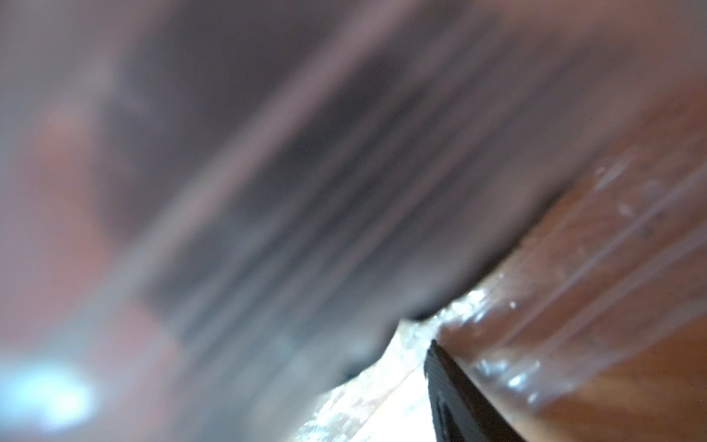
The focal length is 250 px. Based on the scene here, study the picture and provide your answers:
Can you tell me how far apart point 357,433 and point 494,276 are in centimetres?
8.2

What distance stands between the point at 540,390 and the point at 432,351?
0.113ft

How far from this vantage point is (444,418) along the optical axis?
0.274 ft

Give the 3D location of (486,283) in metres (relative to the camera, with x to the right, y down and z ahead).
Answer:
(0.043, 0.019, 0.083)

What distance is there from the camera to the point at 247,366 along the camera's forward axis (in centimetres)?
10.6

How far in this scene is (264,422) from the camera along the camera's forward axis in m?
0.111

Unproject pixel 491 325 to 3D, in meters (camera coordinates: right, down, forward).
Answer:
(0.045, 0.032, 0.084)

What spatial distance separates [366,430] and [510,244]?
8.9cm

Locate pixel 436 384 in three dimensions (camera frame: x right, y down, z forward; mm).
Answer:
(28, 51, 87)

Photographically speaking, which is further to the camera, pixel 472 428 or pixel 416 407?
pixel 416 407

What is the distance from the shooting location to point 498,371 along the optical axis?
87mm

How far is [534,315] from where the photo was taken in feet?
0.265

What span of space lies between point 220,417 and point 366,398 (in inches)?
2.28

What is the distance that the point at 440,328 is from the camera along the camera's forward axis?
90 millimetres

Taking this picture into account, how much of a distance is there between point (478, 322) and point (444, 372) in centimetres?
1.9

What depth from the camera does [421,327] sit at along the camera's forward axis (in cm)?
9.3

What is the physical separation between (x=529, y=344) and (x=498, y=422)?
31 millimetres

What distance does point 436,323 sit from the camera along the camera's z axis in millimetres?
91

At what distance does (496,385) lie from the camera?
89 mm

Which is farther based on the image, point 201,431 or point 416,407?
point 416,407
